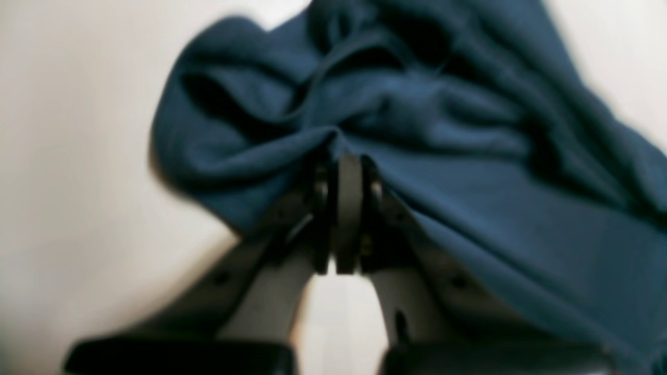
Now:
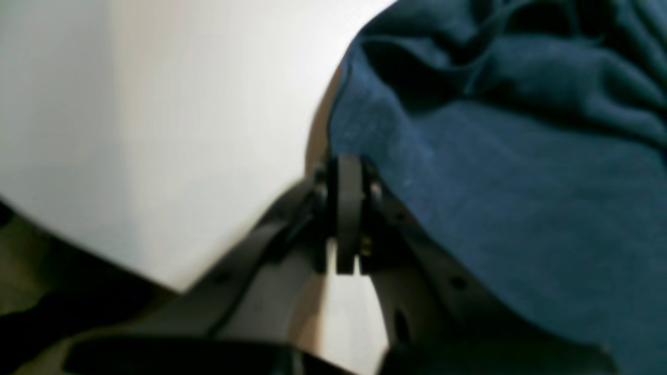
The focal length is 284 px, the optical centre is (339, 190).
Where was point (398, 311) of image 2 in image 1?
on the gripper
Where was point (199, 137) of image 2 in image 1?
[49, 255]
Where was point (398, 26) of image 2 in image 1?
[288, 122]
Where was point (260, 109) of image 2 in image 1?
[132, 215]
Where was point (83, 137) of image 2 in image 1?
out of view
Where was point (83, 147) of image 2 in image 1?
out of view
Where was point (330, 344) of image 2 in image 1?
out of view
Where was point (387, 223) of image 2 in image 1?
on the gripper
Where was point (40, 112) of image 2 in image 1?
out of view
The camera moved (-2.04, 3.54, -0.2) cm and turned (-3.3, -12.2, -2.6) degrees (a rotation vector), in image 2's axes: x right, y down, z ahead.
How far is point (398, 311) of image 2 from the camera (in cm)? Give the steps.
Same point in image 1: it moves with the camera, so can't triangulate
Depth by eye ≈ 8.0 cm
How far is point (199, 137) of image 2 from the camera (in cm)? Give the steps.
Same point in image 1: (49, 255)
Lens distortion: small
Without the rotation = (49, 255) rotated by (3.3, 12.2, 2.6) degrees = (152, 219)
Disparity in y = 219 - 137 = 82 px
Pixels from centre = 219 - 190 = 29 px
Depth = (focal length * move down - pixels from centre * move ahead) / disparity = (284 * 3.54 - 29 * (-0.2)) / 82 = (1005.36 - (-5.8)) / 82 = 1011.16 / 82 = 12.3 cm
